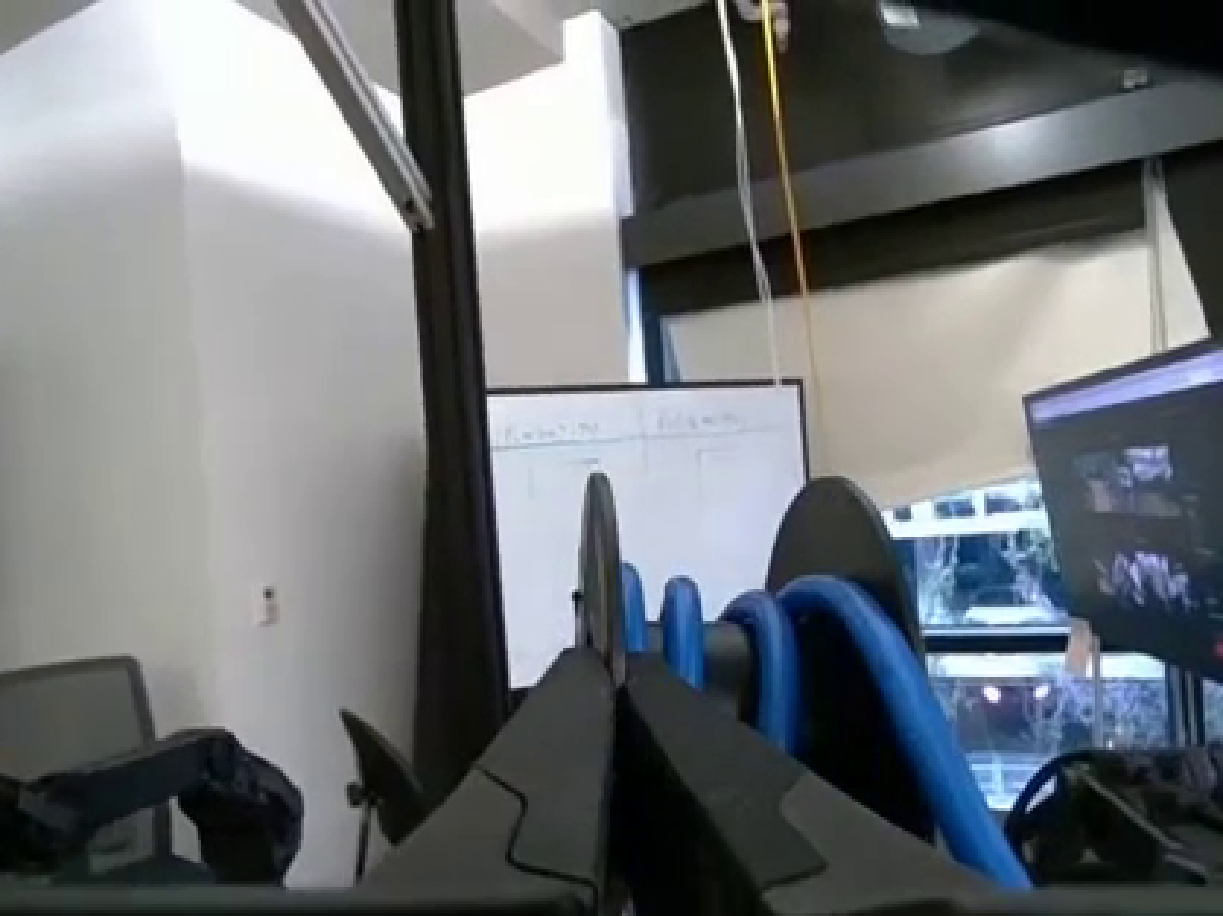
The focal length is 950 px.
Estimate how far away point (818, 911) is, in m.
0.052
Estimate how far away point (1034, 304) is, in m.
3.047
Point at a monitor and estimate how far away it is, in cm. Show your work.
Location: (1163, 494)
Opposite edges: (1131, 366), (1205, 675)
Span in the image = √((1205 − 1131)² + (675 − 366)²) = 318 px
Actual span ≈ 32.0 cm
Distance = focal length × actual span ÷ span in the image = 950 × 32.0 ÷ 318 = 95.6 cm
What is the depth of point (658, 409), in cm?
313.6
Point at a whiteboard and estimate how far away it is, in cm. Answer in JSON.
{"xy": [696, 447], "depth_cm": 318.8}
